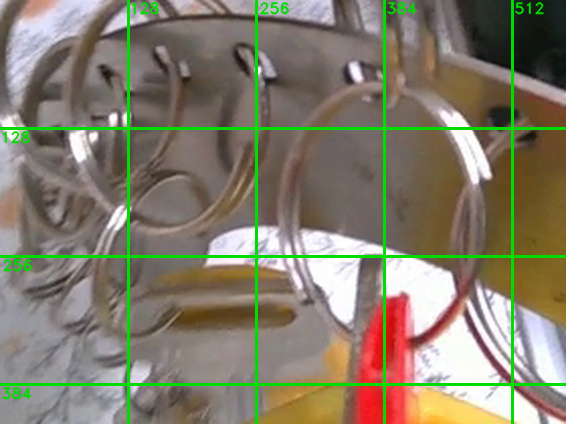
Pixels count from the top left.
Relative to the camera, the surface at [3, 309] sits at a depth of 41.2 centimeters.
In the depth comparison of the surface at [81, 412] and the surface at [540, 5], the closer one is the surface at [81, 412].
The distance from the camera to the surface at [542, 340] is 34.9 centimeters.
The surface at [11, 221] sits 45.3 centimeters from the camera.
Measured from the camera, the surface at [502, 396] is 33.4 centimeters away.
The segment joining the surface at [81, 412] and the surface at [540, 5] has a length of 31.3 centimeters.
